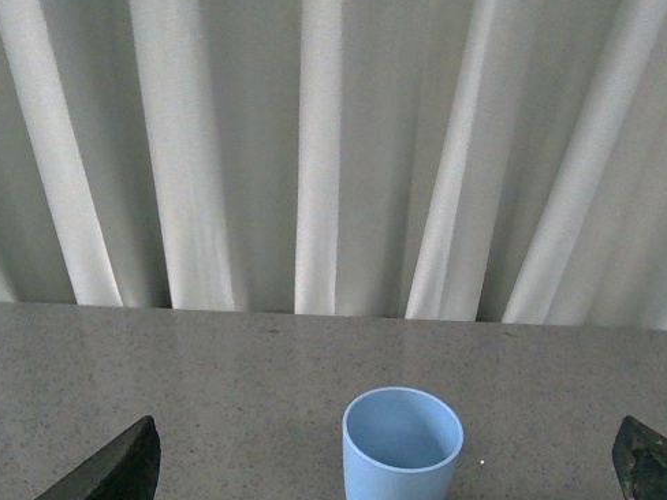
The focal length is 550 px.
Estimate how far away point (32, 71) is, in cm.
51.2
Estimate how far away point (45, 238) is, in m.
0.664
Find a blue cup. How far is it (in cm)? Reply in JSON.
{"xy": [402, 433], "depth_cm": 40.5}
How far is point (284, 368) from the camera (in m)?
0.583
